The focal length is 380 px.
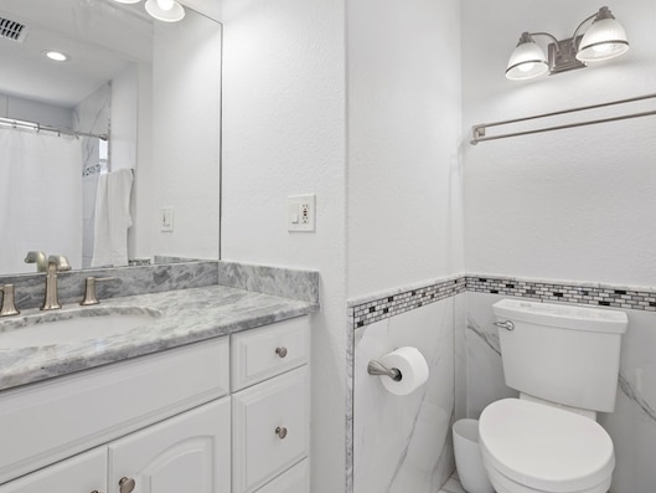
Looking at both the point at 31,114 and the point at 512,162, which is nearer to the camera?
the point at 31,114

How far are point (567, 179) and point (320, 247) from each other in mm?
1145

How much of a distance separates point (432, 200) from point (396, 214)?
12.5 inches

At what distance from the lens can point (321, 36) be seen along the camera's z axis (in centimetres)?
120

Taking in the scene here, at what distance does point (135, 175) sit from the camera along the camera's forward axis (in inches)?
56.0

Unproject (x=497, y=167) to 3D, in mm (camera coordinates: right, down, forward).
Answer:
(785, -369, 1799)

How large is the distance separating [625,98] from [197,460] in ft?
6.22

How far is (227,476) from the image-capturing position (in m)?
0.95

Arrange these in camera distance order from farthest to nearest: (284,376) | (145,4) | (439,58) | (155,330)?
1. (439,58)
2. (145,4)
3. (284,376)
4. (155,330)

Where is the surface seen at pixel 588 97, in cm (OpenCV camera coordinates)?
(105, -60, 159)

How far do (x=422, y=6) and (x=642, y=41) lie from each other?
0.82 meters

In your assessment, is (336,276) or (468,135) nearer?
(336,276)

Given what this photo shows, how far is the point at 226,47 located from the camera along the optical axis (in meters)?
1.53

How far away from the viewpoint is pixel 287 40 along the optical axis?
1.29m

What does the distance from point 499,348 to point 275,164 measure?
52.6 inches

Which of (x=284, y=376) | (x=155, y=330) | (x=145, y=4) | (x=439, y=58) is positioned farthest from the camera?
(x=439, y=58)

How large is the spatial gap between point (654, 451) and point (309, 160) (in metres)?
1.67

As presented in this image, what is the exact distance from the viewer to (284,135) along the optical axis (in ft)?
4.22

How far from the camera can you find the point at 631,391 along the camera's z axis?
152cm

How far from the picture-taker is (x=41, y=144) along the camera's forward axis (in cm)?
115

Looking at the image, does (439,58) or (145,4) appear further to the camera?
(439,58)

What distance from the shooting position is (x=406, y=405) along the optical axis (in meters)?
1.42

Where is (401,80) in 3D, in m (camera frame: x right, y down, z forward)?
(0.27, -0.61, 1.41)
